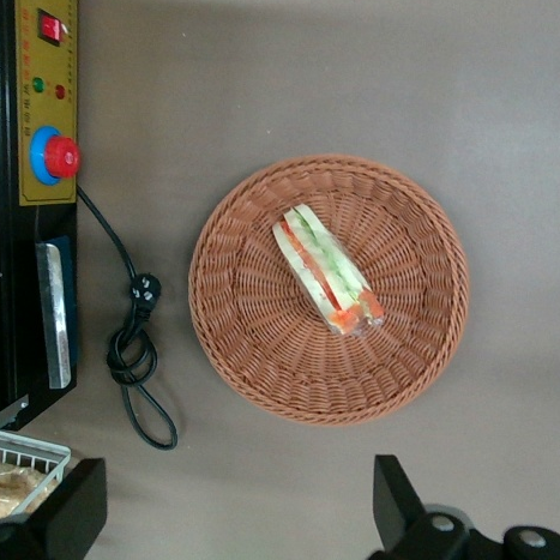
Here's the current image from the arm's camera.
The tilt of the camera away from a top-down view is 13 degrees.
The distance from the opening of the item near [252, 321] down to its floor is 4.1 cm.
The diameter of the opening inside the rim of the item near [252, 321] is 27.3 cm.
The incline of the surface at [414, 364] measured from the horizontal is 60 degrees.
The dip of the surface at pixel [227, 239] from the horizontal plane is 58 degrees.
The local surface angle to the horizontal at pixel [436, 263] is 59 degrees.
